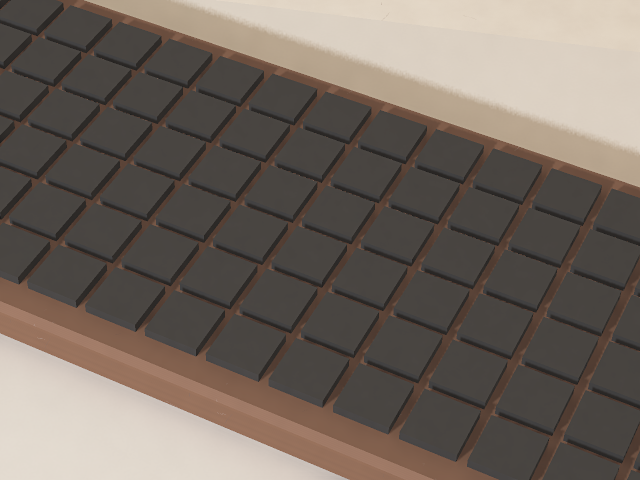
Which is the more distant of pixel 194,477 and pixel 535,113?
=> pixel 535,113
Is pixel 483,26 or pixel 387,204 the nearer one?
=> pixel 387,204
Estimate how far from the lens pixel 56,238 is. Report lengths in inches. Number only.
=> 18
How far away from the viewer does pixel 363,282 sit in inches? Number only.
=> 17
